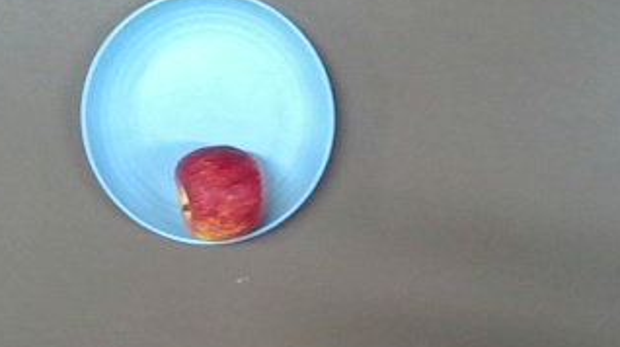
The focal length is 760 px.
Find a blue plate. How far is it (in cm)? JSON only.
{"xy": [197, 73], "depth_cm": 61.0}
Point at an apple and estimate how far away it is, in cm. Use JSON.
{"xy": [221, 192], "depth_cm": 55.3}
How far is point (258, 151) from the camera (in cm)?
61.6
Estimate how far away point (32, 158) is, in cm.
63.0
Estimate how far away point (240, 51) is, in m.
0.606
